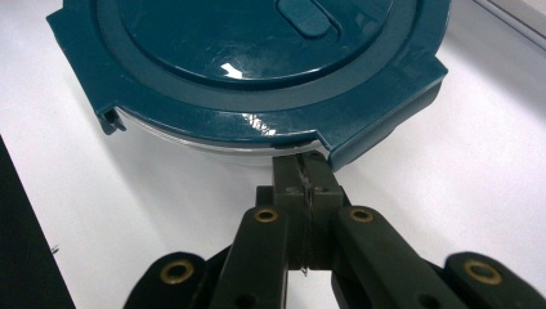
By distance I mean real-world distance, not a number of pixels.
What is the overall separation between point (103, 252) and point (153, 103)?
0.317ft

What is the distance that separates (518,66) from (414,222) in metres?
0.126

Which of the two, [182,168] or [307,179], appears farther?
[182,168]

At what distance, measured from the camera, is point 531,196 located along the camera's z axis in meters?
0.145

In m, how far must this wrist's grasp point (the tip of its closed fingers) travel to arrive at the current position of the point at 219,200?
0.053

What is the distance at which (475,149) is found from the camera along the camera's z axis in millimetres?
156

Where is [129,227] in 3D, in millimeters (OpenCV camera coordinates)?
(-73, 37, 142)

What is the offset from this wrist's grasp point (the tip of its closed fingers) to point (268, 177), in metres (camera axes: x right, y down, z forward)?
(-0.011, 0.006, 0.038)

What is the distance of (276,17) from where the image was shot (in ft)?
0.301

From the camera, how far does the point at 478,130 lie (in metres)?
0.160

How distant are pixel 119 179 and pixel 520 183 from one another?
21.5 cm

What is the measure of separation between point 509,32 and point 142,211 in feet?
0.828

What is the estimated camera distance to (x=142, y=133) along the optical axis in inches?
6.30

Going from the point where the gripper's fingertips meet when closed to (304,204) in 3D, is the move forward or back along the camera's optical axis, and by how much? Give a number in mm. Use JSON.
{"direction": "back", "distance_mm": 38}

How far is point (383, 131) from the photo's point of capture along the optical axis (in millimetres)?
88

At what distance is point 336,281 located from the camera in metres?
0.072

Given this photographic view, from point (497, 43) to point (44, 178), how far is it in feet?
0.935

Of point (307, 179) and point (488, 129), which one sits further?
point (488, 129)

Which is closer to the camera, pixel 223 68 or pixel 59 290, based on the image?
pixel 223 68

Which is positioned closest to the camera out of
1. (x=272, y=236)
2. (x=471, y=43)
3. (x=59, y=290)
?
(x=272, y=236)

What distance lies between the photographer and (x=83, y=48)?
0.297 ft

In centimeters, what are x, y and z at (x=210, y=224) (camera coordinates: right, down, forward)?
(-3.1, 3.6, 14.2)

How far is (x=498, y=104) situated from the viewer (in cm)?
16.5

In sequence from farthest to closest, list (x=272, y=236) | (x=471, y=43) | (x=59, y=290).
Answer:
(x=471, y=43)
(x=59, y=290)
(x=272, y=236)

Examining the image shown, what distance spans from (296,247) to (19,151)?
169mm

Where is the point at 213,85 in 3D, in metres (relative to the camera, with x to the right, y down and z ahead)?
(-0.018, -0.021, 0.086)

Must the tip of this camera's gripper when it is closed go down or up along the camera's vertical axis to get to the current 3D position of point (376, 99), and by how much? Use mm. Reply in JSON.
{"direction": "up", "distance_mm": 23}
